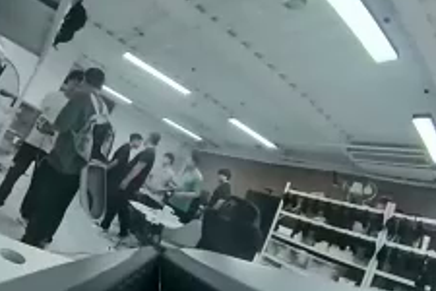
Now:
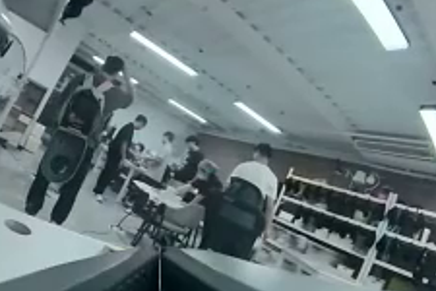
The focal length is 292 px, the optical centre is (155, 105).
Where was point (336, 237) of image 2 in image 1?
[336, 250]
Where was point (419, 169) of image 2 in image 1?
[415, 177]
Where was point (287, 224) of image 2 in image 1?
[286, 238]
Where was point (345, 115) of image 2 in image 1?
[339, 127]
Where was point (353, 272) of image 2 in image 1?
[355, 284]
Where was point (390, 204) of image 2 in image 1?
[388, 214]
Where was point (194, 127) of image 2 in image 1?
[189, 144]
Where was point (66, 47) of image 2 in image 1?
[60, 69]
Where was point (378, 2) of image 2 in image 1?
[366, 16]
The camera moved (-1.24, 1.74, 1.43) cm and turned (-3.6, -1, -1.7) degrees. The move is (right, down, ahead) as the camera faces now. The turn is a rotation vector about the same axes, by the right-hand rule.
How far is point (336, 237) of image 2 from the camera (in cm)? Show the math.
Same point in image 1: (336, 250)
Lens distortion: too large to triangulate
Depth ≈ 357.4 cm
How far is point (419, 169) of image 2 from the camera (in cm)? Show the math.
Same point in image 1: (415, 177)
Lens distortion: too large to triangulate
Depth ≈ 328.3 cm
